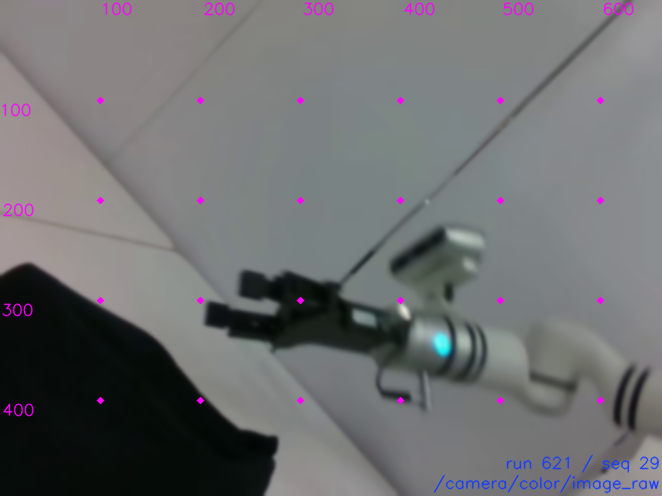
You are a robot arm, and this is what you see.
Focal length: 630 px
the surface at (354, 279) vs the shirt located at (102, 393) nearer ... The shirt located at (102, 393)
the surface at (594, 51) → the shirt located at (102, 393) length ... 0.710 metres
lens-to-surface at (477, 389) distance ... 0.817 metres
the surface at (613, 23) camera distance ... 0.799 metres
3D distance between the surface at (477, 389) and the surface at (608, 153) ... 0.342 metres
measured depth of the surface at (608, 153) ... 0.800 metres
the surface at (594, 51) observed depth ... 0.805 metres
